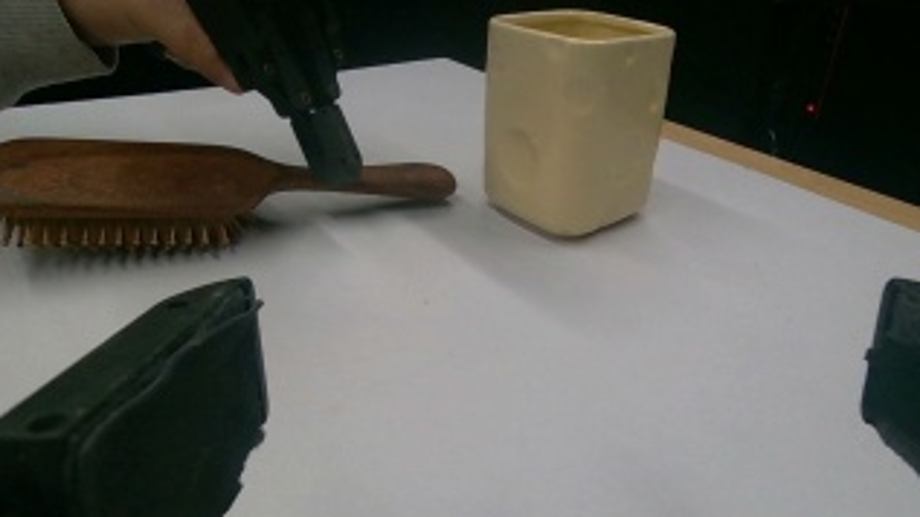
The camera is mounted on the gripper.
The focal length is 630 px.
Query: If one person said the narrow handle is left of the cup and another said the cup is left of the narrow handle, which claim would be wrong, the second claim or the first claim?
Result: The second claim.
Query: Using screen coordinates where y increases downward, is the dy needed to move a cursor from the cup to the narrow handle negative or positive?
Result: Positive.
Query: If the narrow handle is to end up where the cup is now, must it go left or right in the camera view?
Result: Right.
